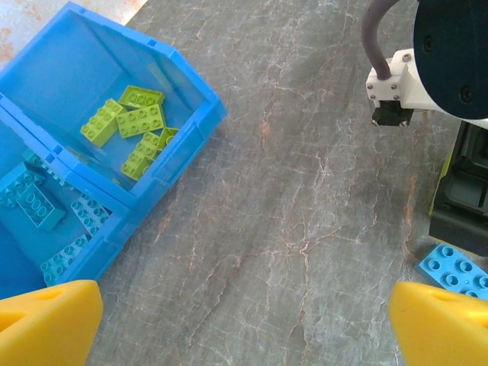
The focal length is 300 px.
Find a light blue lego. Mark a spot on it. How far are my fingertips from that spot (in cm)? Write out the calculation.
Where the fingertips would meet: pixel (244, 294), depth ≈ 9.4 cm
Light blue lego: pixel (41, 207), depth ≈ 37.8 cm
Forward = object depth − fingertip depth = 37.8 − 9.4 = 28.4 cm
Right of the fingertips ≈ -25.4 cm
Down from the fingertips ≈ -0.4 cm
Total distance = √(forward² + right² + down²) = √(28.4² + (-25.4)² + (-0.4)²) = 38.1 cm
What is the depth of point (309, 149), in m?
0.339
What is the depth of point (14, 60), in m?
0.361
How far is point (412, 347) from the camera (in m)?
0.082
